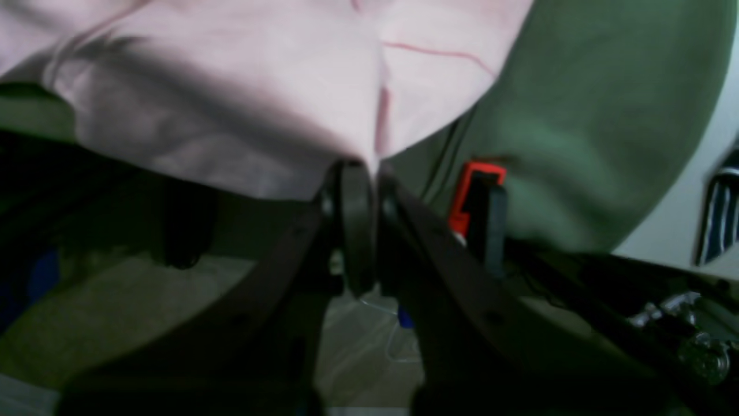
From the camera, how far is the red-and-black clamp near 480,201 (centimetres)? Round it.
About 20 centimetres.
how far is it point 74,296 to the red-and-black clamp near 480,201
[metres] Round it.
About 1.23 metres.
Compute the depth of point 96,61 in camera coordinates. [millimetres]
About 129 millimetres.
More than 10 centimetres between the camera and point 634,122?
Yes.
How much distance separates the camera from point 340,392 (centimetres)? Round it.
About 128 centimetres.
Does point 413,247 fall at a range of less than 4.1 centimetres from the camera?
No.
